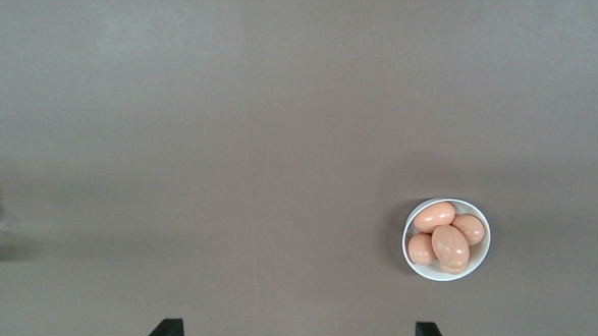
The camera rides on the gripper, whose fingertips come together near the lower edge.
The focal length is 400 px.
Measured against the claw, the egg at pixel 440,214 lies right.
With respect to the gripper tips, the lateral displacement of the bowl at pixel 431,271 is 6 inches right.
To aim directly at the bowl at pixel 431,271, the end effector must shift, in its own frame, down.
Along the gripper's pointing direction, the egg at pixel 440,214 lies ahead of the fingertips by 14 inches.
